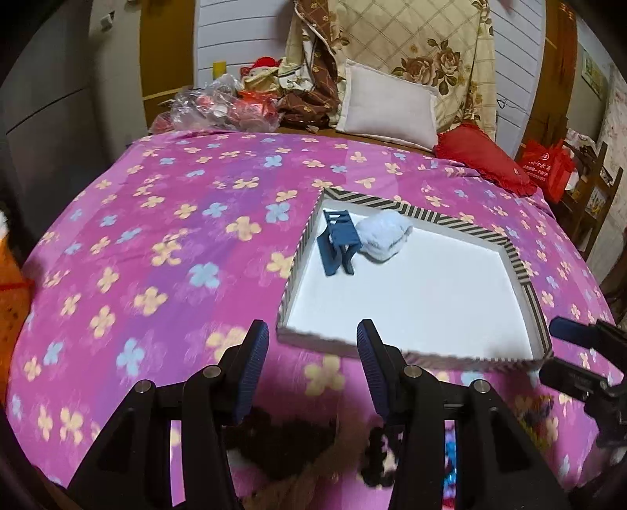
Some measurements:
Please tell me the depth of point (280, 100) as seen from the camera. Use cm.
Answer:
73.3 centimeters
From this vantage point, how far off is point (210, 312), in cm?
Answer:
22.6 centimeters
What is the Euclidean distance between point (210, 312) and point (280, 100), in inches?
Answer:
32.4 inches
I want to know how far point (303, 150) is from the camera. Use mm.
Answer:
529 millimeters
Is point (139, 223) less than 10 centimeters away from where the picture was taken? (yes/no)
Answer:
No
